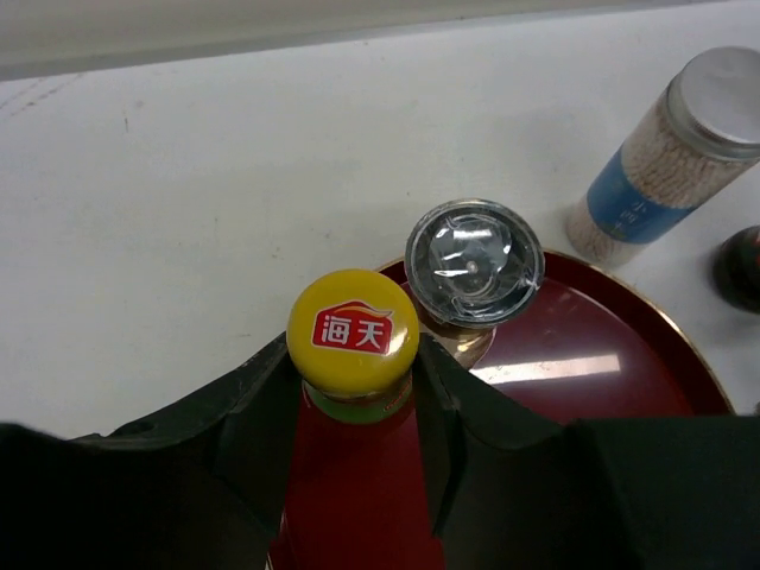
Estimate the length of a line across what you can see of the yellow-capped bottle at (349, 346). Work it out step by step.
Actual size ≈ 3.3 cm
Opposite edges: (289, 346), (417, 346)
Size in pixels = 417 - 289 = 128 px
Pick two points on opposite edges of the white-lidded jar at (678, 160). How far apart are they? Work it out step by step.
Actual size ≈ 5.4 cm
Opposite edges: (636, 127), (718, 190)
Size in pixels = √((718 - 636)² + (190 - 127)²) = 103 px
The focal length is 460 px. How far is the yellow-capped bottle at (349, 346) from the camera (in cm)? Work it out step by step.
Distance from the camera = focal length · actual size / size in pixels = 460 · 3.3 / 128 = 11.9 cm
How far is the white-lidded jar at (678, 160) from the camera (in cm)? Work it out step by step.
Distance from the camera = focal length · actual size / size in pixels = 460 · 5.4 / 103 = 24.1 cm
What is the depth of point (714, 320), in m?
0.33
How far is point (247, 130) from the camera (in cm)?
40.0
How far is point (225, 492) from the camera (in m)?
0.07
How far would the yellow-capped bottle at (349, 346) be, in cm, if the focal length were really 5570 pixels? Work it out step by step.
Distance from the camera = focal length · actual size / size in pixels = 5570 · 3.3 / 128 = 143.6 cm
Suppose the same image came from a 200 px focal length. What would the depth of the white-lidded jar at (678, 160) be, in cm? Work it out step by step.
Distance from the camera = focal length · actual size / size in pixels = 200 · 5.4 / 103 = 10.5 cm
